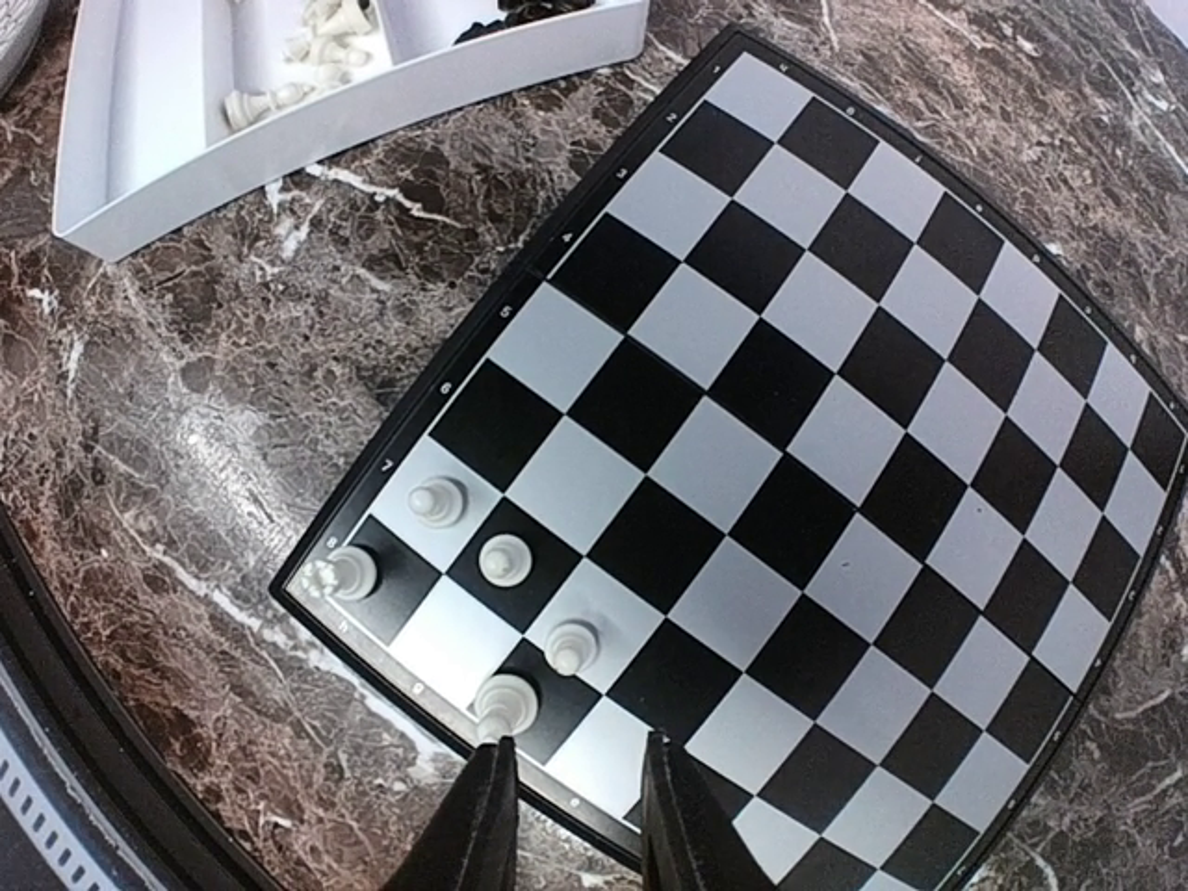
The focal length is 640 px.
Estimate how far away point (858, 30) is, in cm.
23.2
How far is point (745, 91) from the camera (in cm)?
21.1
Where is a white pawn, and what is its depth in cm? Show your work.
Pixel: (505, 557)
Edge pixels: (479, 561), (531, 561)
Size in the image = 531 - 479 = 52 px
Physical size ≈ 1.6 cm
Distance = focal length × physical size / size in the image = 640 × 1.6 / 52 = 19.7 cm
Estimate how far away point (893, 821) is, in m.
0.180
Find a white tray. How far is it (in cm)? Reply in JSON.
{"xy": [151, 158], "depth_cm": 23.4}
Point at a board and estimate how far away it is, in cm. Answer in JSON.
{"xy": [810, 437], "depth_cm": 19.6}
